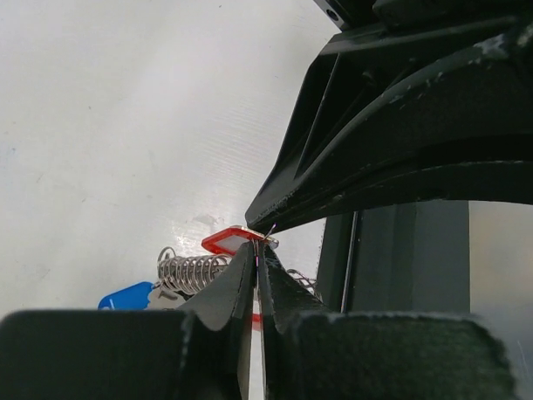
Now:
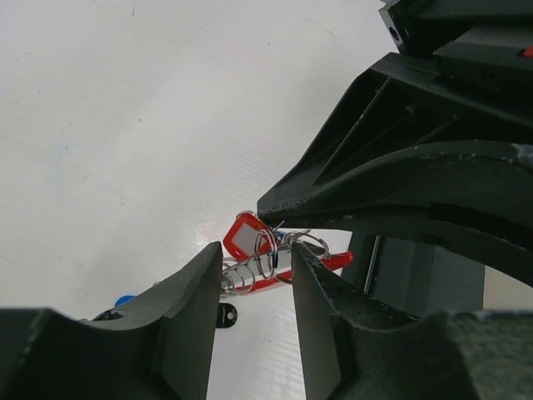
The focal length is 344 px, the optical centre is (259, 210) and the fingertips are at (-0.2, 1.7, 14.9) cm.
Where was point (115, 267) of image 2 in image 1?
[85, 267]
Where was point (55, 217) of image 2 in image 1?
[11, 223]
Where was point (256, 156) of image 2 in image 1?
[221, 131]
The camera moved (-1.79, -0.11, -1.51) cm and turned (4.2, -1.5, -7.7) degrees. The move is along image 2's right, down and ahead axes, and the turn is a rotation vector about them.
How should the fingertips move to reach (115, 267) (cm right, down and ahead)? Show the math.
Same point in image 1: (85, 267)
Lens distortion: small
With the camera's turn undone = (85, 267) rotated by (-4.2, 1.5, 7.7) degrees = (86, 269)
Shift in x = 86 − 115 = -29 px
Pixels from centre = 86 − 259 = -173 px
Depth = (focal length × move right − pixels from centre × move ahead) / shift = (344 × (-1.79) − (-173) × (-1.51)) / (-29) = (-615.76 − 261.23) / (-29) = -876.99 / (-29) = 30.2 cm
Right of the camera = (x − centre x) × depth / focal length = (115 − 259) × 30.2 / 344 = -12.6 cm
Down from the camera = (y − centre y) × depth / focal length = (267 − 210) × 30.2 / 344 = 5.0 cm
Offset = (right, down, depth) − fingertips = (-12.6, 5.0, 30.2) − (-0.2, 1.7, 14.9) = (-12.4, 3.3, 15.3) cm
Between the fingers? no
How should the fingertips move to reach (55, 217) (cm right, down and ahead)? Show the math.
Same point in image 1: (11, 223)
Lens distortion: small
With the camera's turn undone = (11, 223) rotated by (-4.2, 1.5, 7.7) degrees = (23, 216)
Shift in x = 23 − 55 = -32 px
Pixels from centre = 23 − 259 = -236 px
Depth = (focal length × move right − pixels from centre × move ahead) / shift = (344 × (-1.79) − (-236) × (-1.51)) / (-32) = (-615.76 − 356.36) / (-32) = -972.12 / (-32) = 30.4 cm
Right of the camera ≈ -18.3 cm
Down from the camera ≈ 0.6 cm
Offset = (right, down, depth) − fingertips = (-18.3, 0.6, 30.4) − (-0.2, 1.7, 14.9) = (-18.1, -1.1, 15.5) cm
Between the fingers? no
